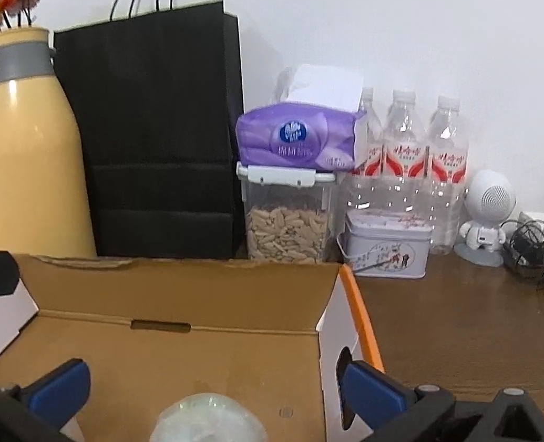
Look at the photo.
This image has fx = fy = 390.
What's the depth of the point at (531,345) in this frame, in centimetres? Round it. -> I'd say 32 centimetres.
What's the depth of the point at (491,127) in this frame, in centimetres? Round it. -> I'd say 52 centimetres.
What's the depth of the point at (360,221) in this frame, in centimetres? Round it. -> I'd say 47 centimetres.
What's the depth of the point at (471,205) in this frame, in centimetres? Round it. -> I'd say 52 centimetres.
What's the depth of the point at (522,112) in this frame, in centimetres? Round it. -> I'd say 51 centimetres.
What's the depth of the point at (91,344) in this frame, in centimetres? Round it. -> I'd say 31 centimetres.
